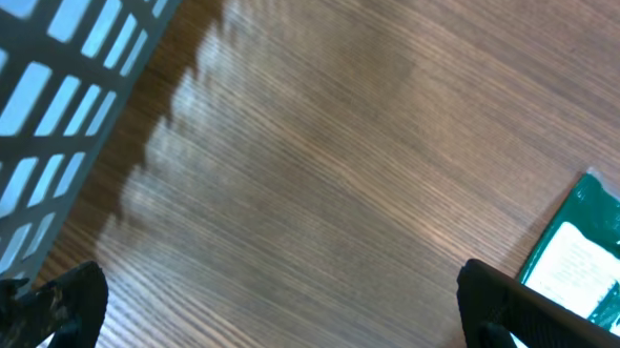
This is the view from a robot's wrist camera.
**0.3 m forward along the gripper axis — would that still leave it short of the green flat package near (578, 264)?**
no

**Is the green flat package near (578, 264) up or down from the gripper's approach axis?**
down

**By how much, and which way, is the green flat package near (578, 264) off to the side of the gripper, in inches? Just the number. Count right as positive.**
8.1

